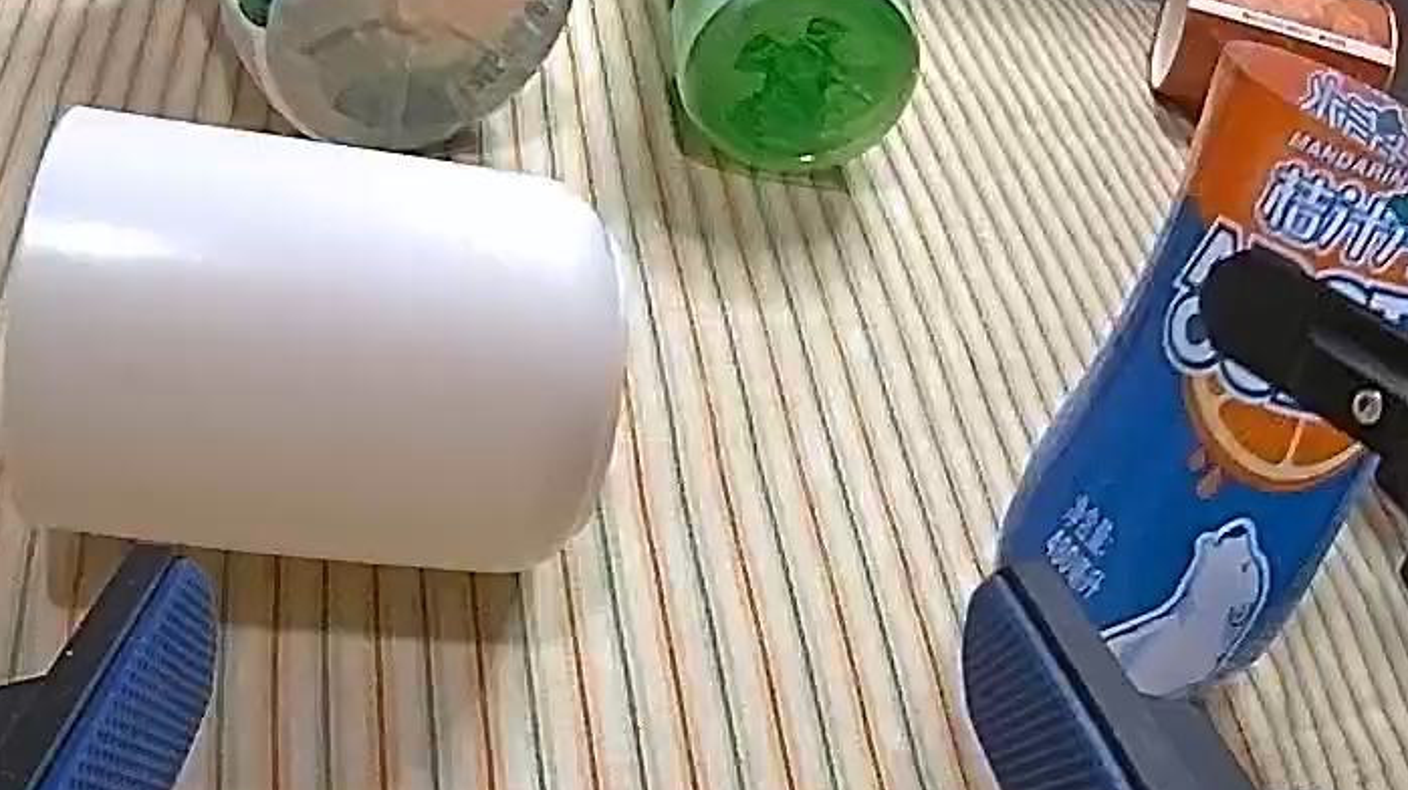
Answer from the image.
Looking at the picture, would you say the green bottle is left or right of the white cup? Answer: right
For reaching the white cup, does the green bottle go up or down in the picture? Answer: down
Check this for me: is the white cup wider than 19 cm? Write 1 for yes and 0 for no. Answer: 0
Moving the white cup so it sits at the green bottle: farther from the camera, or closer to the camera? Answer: farther
